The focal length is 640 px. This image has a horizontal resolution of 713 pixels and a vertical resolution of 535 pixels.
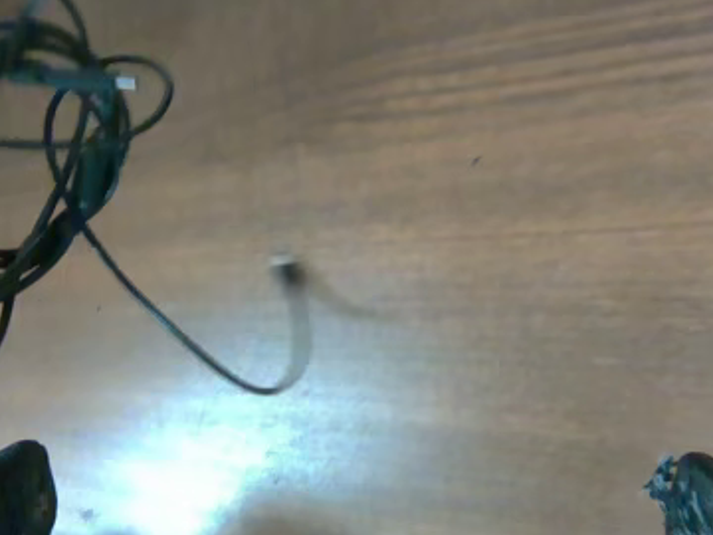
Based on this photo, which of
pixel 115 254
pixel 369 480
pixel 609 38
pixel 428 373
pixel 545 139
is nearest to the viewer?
pixel 609 38

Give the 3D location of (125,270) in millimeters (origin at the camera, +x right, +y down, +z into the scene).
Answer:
(-178, 2, 500)

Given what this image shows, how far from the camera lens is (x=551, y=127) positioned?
1.044 feet

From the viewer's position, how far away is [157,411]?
49.8 centimetres

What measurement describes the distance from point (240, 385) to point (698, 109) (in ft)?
1.06

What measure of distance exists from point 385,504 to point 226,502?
0.13 metres

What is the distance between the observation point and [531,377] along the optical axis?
13.30 inches

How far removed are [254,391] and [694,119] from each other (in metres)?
0.31

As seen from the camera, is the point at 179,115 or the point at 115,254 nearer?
the point at 179,115

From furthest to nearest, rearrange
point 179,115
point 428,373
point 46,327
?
point 46,327 > point 179,115 > point 428,373

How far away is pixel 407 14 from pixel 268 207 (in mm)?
148

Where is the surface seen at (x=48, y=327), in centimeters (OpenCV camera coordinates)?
(-26.7, 5.2, 56.3)

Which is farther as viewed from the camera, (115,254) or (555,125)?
(115,254)

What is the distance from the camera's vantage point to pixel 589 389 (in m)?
0.32

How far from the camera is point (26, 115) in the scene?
55.2cm

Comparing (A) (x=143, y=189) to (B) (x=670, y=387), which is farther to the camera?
(A) (x=143, y=189)

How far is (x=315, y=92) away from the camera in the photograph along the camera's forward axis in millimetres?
392

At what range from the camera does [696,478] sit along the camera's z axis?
88mm

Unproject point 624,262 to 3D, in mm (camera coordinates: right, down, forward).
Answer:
(129, -3, 307)

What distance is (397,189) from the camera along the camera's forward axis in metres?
0.37

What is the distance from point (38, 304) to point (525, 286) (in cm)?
43.5

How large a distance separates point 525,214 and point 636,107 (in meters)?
0.07

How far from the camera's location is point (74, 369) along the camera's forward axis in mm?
548
